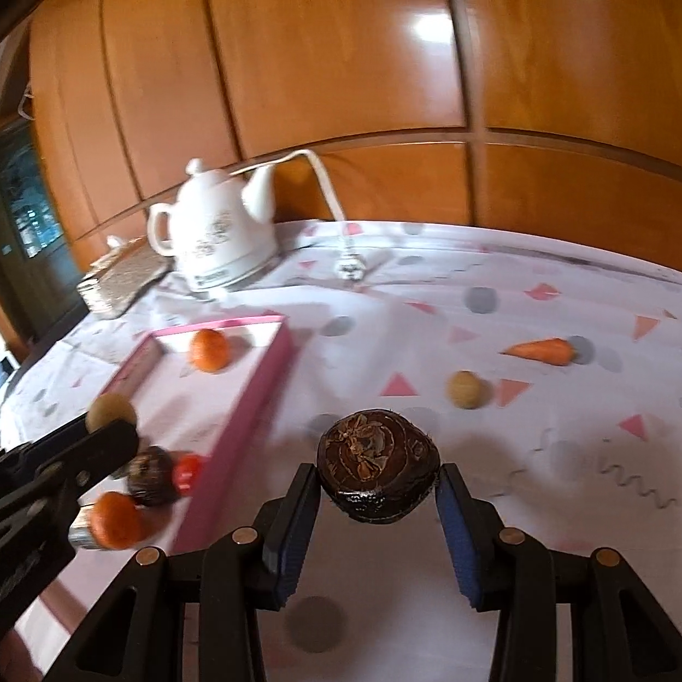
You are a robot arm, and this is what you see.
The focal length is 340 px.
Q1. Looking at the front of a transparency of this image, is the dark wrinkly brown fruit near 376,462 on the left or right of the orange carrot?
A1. left

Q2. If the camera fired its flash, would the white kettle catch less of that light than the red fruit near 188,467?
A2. yes

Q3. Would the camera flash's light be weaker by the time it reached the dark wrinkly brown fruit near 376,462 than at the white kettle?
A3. no

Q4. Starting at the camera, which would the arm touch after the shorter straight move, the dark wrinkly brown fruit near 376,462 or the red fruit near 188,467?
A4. the dark wrinkly brown fruit

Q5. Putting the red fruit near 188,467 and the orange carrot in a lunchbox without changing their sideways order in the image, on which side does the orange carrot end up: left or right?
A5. right

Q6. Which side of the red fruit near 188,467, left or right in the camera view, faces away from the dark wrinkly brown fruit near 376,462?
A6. left

